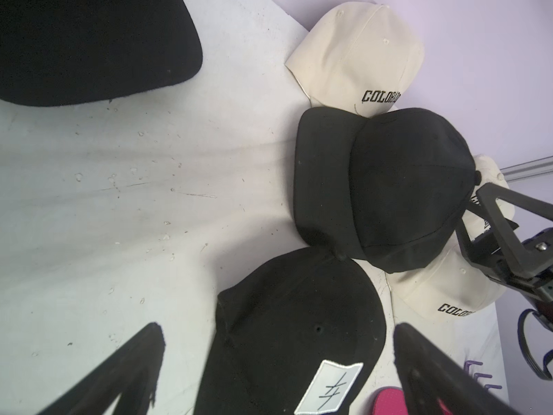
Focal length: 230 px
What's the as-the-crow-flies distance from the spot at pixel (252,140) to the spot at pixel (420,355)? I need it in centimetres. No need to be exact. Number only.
22
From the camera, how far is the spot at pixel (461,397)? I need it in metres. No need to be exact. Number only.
0.06
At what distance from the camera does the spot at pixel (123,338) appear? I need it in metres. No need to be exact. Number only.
0.17
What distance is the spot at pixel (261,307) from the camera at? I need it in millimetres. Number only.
172
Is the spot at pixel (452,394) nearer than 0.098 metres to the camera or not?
Yes.
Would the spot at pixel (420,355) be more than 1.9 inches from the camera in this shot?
Yes.
